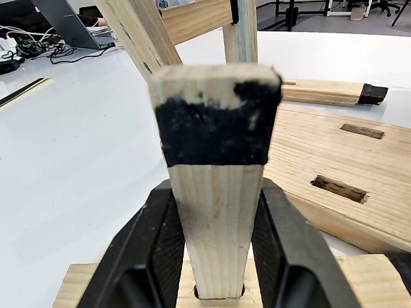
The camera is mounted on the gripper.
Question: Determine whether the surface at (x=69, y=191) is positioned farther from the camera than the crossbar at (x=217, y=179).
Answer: Yes

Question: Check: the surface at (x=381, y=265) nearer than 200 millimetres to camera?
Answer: Yes

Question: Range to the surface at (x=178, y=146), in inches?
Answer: 2.2 inches from the camera.

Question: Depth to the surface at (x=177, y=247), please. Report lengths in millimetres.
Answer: It's 72 millimetres away.

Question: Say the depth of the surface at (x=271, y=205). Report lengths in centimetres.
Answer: 6.6 centimetres.

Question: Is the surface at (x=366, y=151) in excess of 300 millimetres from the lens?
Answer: No

